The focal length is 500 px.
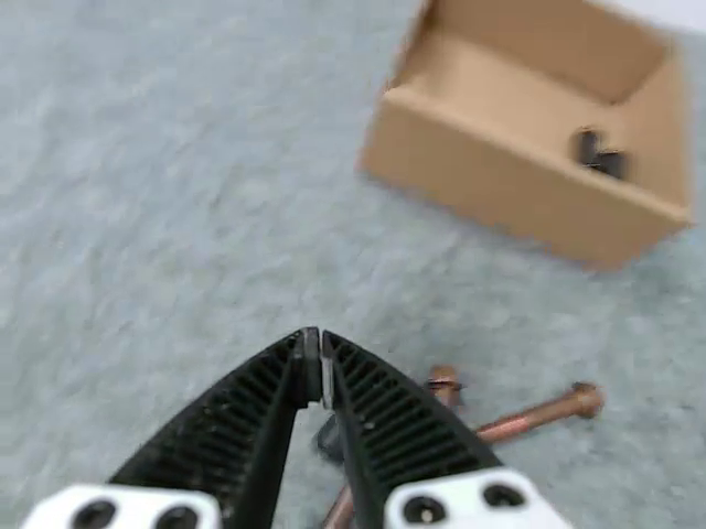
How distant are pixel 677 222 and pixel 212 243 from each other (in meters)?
0.25

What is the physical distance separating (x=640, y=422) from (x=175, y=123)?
12.19 inches

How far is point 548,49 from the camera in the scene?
1.241 ft

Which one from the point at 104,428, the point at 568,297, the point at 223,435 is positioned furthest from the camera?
the point at 568,297

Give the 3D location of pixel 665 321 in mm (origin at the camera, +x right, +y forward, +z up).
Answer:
(190, 293, -36)

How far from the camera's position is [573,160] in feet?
1.10

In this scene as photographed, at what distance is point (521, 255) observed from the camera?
0.30m

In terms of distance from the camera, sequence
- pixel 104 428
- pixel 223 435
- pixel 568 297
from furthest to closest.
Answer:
1. pixel 568 297
2. pixel 104 428
3. pixel 223 435

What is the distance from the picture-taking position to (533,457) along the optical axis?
24.2 centimetres

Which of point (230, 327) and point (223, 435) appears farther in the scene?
point (230, 327)

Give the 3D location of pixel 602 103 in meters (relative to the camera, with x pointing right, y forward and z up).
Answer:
(0.196, 0.376, 0.117)

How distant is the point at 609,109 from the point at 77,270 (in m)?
0.37

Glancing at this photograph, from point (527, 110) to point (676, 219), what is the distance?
0.12 m

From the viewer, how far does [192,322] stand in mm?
251

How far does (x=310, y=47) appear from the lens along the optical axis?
1.170ft

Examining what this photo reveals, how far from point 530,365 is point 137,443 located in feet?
0.64

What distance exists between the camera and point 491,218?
303 mm

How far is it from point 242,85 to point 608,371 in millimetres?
279

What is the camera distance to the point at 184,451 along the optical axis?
0.09 meters

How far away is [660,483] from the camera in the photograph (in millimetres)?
246

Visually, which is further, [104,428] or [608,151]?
[608,151]

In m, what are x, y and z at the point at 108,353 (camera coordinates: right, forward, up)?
(-0.109, 0.237, -0.044)

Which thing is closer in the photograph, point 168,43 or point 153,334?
point 153,334
